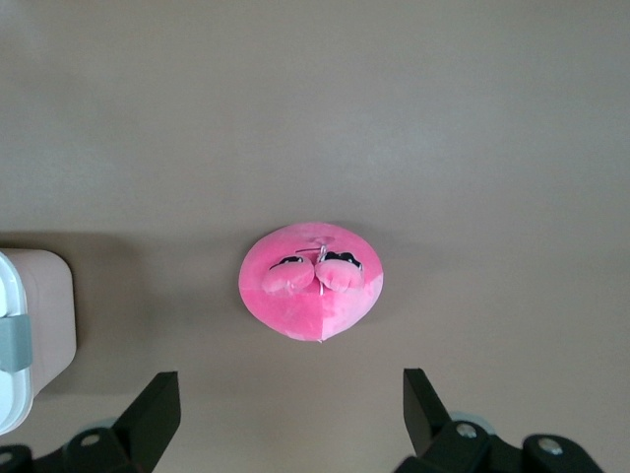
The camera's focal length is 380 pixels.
- Left or right: which way does the toy near (311,276) travel to reach the lid near (16,352) in this shot?
A. left
B. right
- A.
- Up or down in the image: which way must the toy near (311,276) move to reach the lid near (16,352)?
A. up
B. down
- B.
